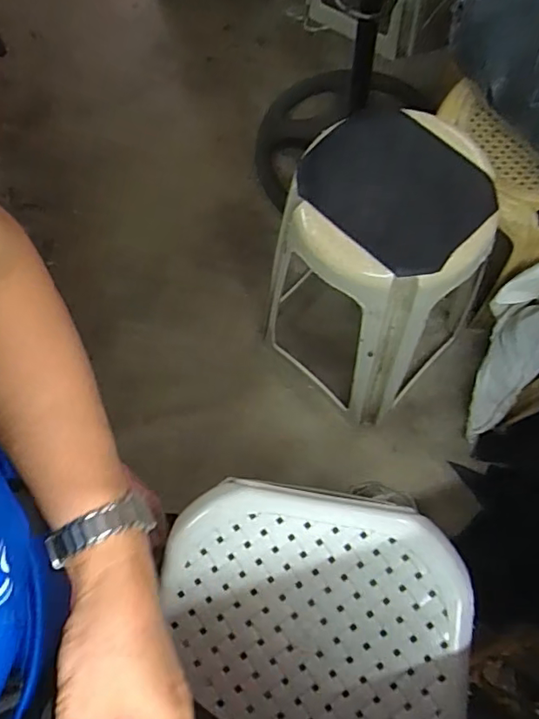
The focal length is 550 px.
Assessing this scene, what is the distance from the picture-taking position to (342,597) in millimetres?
561

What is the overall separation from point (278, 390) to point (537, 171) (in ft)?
2.128

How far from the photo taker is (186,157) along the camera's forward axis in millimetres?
1413

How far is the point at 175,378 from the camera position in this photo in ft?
4.096

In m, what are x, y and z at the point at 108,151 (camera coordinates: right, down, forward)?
(-0.427, -0.549, 1.458)

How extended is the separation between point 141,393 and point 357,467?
50.4cm

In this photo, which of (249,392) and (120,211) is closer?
(249,392)

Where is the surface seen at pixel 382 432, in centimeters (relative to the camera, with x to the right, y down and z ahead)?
(24.1, 15.5, 117.7)

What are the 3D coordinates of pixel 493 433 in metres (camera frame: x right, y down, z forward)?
(0.459, 0.152, 1.128)

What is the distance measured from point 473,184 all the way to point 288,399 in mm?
631

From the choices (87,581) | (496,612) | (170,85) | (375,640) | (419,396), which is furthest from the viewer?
(170,85)

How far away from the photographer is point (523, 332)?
96.2 centimetres

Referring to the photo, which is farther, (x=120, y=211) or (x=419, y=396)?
(x=120, y=211)

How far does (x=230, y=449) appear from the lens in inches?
47.42

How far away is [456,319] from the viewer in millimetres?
1190

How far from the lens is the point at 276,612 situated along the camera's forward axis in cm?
56.1

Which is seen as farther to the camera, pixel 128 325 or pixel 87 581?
pixel 128 325

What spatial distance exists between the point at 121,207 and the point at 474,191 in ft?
3.229

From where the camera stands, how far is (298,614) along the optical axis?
1.833ft

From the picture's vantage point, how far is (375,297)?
2.447 ft

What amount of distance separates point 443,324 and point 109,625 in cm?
105.9

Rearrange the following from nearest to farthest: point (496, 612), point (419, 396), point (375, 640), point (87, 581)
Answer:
1. point (87, 581)
2. point (375, 640)
3. point (496, 612)
4. point (419, 396)

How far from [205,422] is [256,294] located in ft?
1.030
